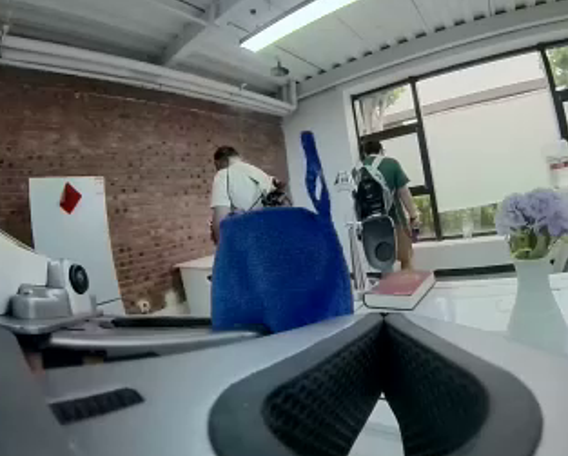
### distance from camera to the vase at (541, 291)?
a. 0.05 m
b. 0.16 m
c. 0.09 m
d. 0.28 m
d

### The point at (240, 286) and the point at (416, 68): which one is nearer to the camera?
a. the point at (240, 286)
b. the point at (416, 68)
a

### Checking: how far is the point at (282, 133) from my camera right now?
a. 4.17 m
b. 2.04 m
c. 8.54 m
a

